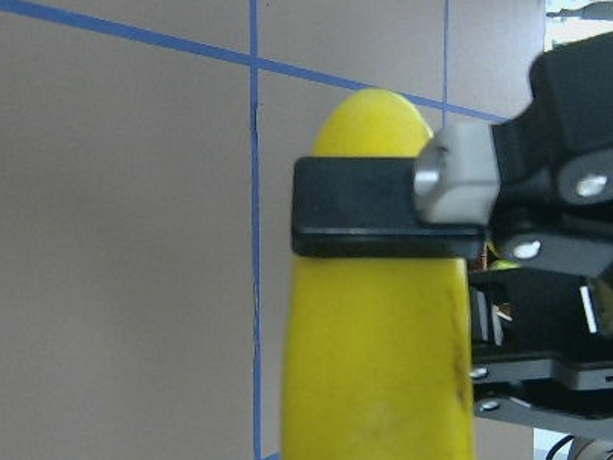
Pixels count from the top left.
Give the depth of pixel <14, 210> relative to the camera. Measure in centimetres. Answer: 49.6 cm
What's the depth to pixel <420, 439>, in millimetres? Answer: 131 mm
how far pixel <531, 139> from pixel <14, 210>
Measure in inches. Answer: 17.4 in
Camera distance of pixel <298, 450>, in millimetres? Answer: 137 mm
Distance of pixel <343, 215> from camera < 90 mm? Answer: no
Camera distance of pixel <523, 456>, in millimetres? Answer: 1291 mm
